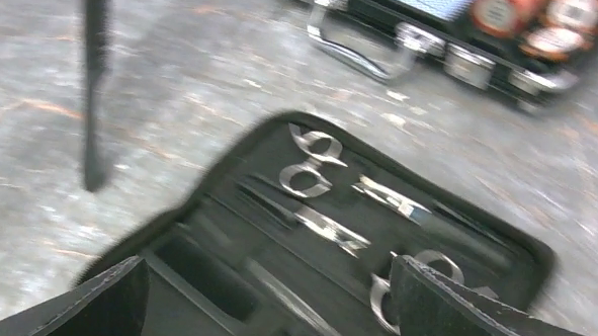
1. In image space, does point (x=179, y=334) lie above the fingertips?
No.
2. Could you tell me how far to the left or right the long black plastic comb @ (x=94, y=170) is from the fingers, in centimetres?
Left: 14.5 cm.
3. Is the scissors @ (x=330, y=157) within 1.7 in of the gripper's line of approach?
No.
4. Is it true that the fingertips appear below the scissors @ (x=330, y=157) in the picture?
Yes.
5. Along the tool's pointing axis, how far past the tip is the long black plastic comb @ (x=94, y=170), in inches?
6.8 in.
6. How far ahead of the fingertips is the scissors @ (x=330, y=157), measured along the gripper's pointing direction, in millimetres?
142 mm.
